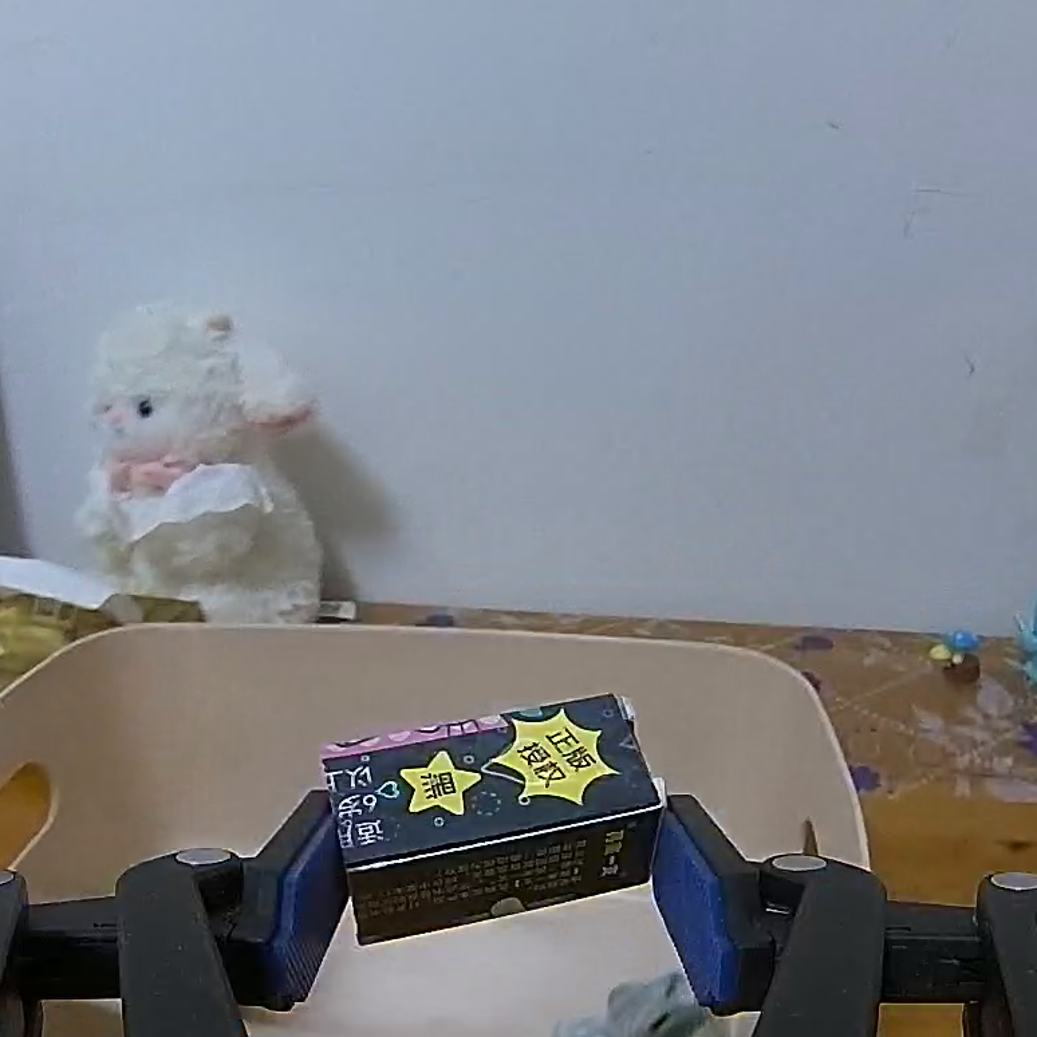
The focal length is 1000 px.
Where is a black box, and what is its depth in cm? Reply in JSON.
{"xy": [537, 805], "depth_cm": 13.0}
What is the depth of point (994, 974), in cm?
7.5
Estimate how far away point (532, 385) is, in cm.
62.7
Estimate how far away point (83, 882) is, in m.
0.375
